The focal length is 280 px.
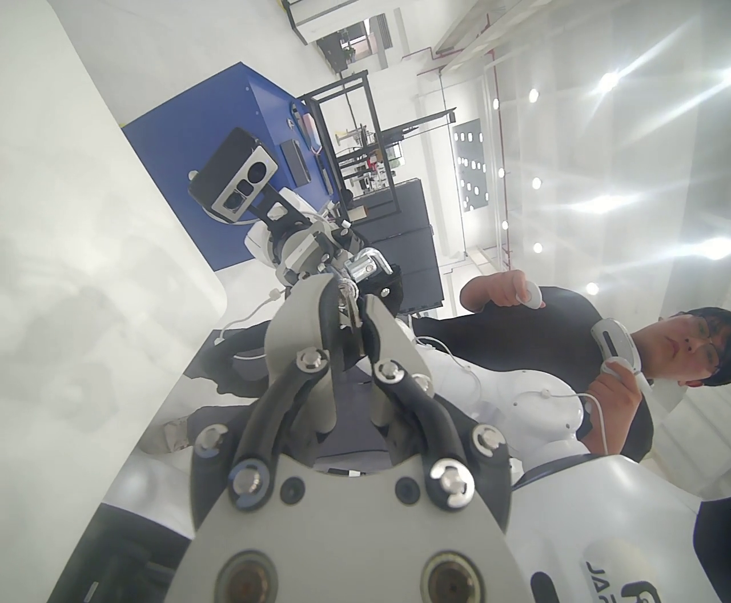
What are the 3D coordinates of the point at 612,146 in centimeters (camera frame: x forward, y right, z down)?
(388.9, 397.1, -239.1)

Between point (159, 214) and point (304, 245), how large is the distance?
38.8 cm

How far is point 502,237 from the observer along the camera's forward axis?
6.676 meters

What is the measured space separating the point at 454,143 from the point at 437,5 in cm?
282.0

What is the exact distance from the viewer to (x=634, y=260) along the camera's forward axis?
3.937 m

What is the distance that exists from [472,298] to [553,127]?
6.029 m

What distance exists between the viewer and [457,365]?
0.490m

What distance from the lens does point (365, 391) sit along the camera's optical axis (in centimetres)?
72.7

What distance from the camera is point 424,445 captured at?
0.069 m

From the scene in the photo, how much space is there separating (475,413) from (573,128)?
6195mm

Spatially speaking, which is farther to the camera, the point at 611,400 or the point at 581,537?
the point at 611,400

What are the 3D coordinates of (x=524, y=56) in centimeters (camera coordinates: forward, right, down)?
(500.0, 335.2, -484.0)

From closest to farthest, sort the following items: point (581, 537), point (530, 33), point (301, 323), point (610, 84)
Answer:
point (301, 323), point (581, 537), point (610, 84), point (530, 33)

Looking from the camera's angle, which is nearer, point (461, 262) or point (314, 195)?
point (314, 195)

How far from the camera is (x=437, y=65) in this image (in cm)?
588.0

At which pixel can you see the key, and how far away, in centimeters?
(349, 303), 12.7 centimeters

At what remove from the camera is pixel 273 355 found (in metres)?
0.105

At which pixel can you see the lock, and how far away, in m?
[368, 266], 0.193 m

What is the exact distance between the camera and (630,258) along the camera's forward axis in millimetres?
3985
